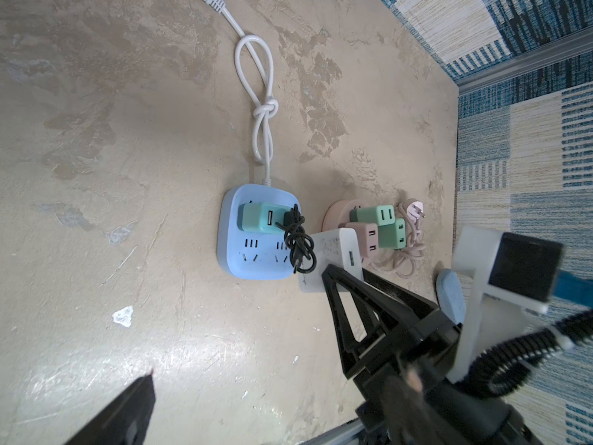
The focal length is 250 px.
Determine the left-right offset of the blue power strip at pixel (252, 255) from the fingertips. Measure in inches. Left: 0.8 inches
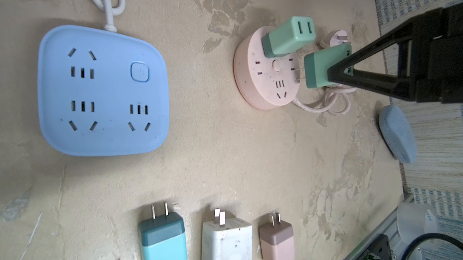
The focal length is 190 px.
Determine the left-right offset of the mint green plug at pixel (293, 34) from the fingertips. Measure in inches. Right: 4.2 inches
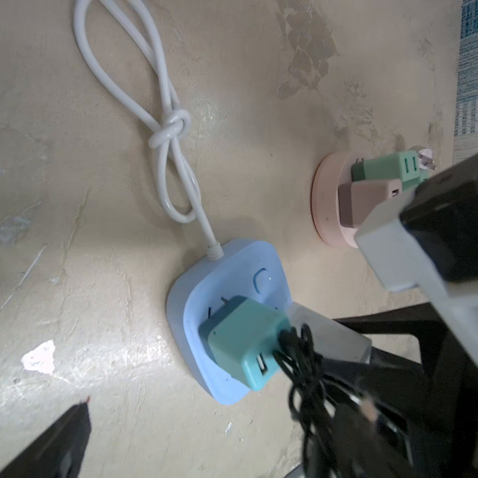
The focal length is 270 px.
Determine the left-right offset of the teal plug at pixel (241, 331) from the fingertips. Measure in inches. Right: 0.7 inches
